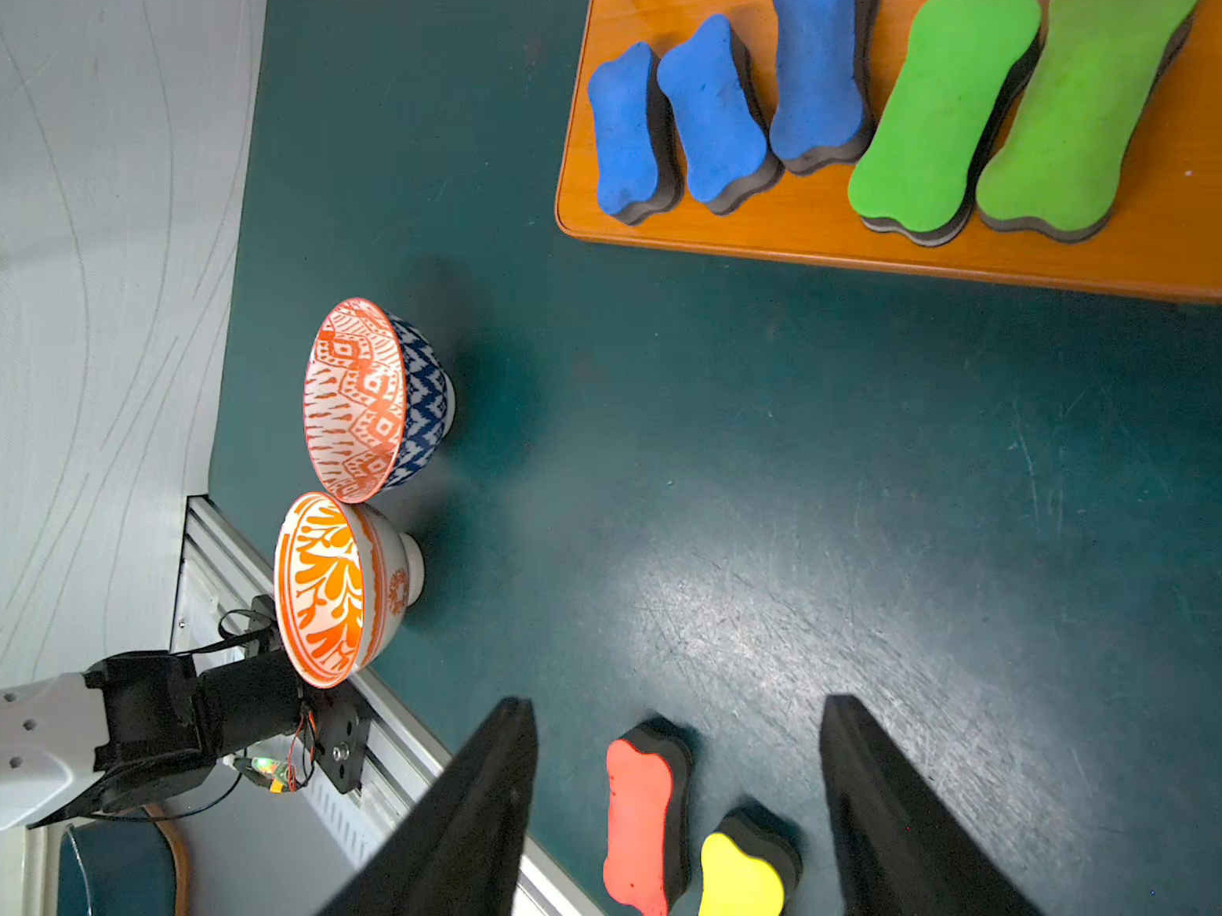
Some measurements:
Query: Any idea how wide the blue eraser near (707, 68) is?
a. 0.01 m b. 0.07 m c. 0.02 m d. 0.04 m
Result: d.
